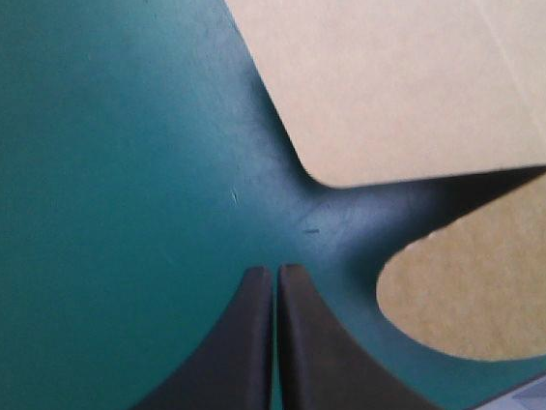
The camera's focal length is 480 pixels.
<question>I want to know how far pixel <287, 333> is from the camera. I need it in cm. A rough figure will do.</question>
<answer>9</answer>
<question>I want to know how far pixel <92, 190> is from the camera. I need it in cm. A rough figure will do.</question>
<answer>28</answer>
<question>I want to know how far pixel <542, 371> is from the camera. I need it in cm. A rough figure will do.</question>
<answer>28</answer>
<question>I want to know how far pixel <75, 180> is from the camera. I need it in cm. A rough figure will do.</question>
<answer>28</answer>
